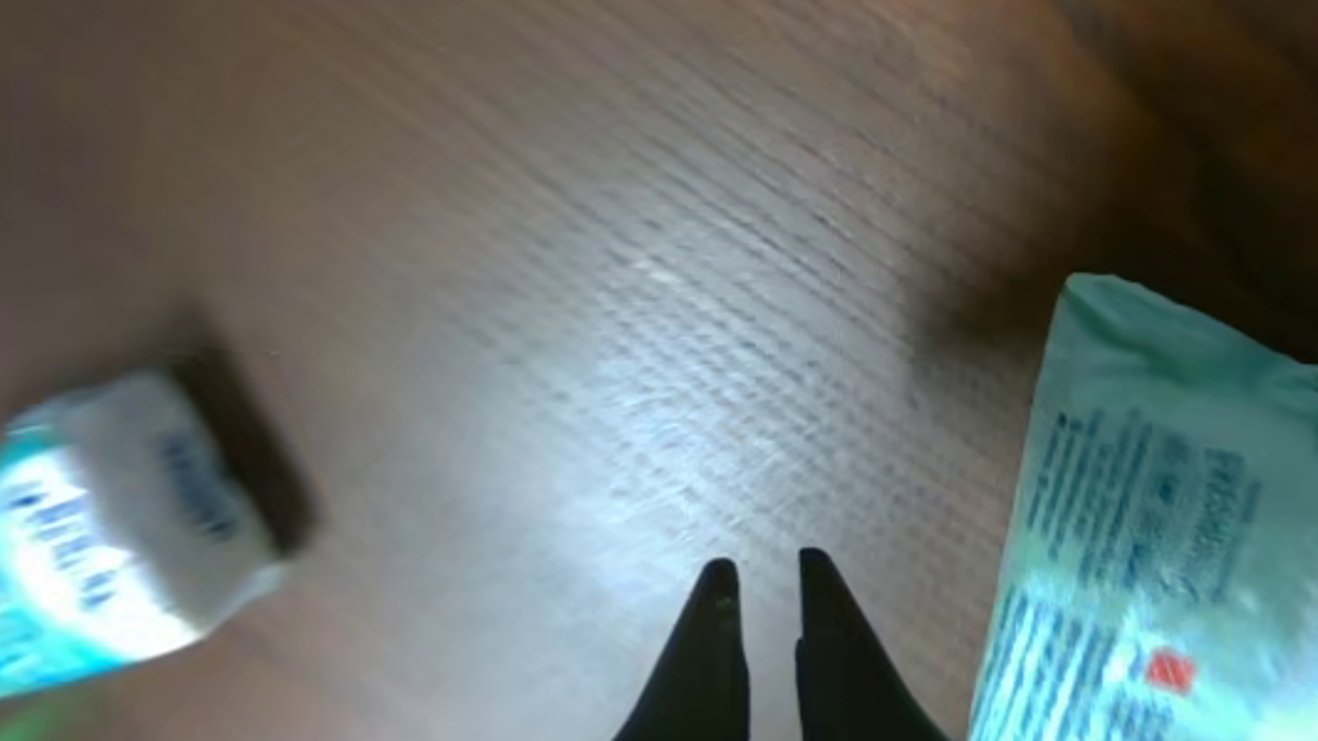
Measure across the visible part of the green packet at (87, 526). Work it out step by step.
Physical span ≈ 5.4 cm
Opposite edges: (48, 401), (131, 663)
Span in the image = √((131 − 48)² + (663 − 401)²) = 275 px
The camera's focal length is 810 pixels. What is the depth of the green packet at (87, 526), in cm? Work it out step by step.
Depth = focal length × physical span ÷ span in the image = 810 × 5.4 ÷ 275 = 15.9 cm
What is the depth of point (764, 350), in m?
0.134
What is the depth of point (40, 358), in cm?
18.0
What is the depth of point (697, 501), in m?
0.146
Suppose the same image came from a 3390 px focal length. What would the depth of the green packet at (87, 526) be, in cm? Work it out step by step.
Depth = focal length × physical span ÷ span in the image = 3390 × 5.4 ÷ 275 = 66.6 cm
